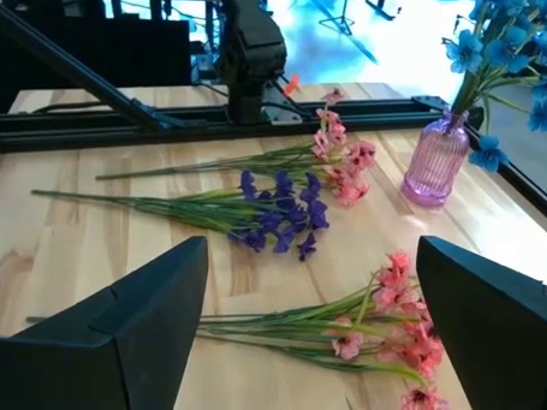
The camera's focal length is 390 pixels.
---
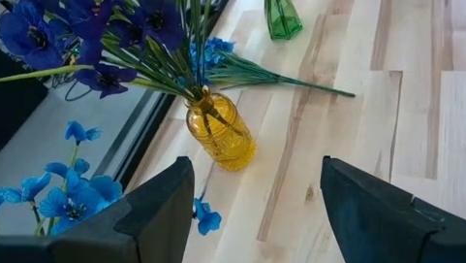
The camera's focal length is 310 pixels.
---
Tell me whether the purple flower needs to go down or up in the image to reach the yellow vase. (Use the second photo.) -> down
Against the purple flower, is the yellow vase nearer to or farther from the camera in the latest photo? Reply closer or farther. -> farther
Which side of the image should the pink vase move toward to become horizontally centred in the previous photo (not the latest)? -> left
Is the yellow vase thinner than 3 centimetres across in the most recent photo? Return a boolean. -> false
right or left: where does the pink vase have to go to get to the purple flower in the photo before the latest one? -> left
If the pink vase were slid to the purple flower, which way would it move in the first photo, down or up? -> down
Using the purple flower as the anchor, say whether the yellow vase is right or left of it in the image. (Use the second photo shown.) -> right
